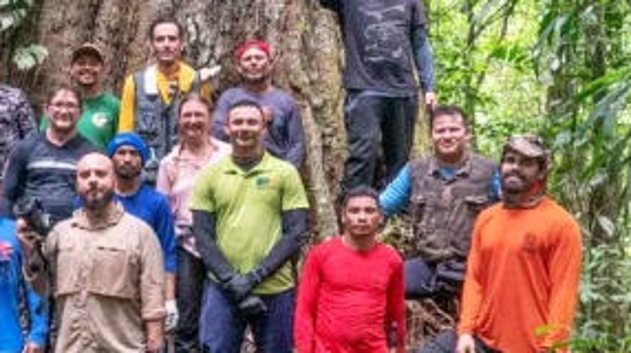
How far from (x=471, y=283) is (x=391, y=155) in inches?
70.5

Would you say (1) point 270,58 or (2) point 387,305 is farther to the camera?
(1) point 270,58

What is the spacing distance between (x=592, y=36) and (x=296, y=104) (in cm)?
264

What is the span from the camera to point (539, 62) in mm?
7091

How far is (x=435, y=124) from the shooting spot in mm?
6114

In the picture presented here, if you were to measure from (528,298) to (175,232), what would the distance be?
198cm

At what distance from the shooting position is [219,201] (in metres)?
5.72

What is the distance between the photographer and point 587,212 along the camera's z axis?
978cm

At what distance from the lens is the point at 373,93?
6.79m

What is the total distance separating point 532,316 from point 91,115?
119 inches

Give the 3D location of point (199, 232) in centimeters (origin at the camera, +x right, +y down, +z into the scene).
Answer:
(-62, 30, 570)

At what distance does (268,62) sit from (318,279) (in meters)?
1.54

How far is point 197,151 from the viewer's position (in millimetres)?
6203

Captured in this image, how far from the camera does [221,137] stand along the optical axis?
21.5 feet

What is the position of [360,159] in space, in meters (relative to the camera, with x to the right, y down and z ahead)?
(0.28, -0.10, 6.78)

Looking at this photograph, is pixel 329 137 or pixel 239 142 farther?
pixel 329 137

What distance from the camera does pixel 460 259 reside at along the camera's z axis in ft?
20.2

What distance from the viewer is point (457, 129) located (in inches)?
238

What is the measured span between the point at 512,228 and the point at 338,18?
2381mm

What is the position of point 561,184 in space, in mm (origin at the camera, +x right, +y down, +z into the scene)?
(2029, 64, 9163)

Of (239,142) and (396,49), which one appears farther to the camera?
(396,49)
